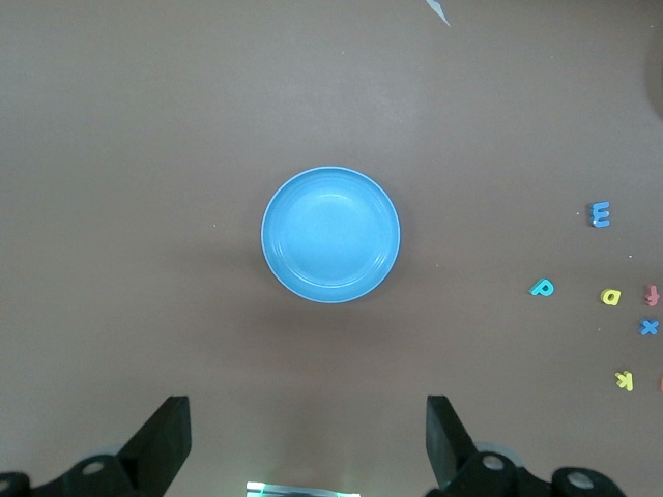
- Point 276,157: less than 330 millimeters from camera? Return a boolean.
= False
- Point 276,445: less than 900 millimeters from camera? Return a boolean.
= True
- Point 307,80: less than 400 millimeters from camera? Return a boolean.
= False
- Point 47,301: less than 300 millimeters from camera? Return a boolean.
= False
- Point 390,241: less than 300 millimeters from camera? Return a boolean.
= False
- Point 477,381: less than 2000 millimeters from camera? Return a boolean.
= True
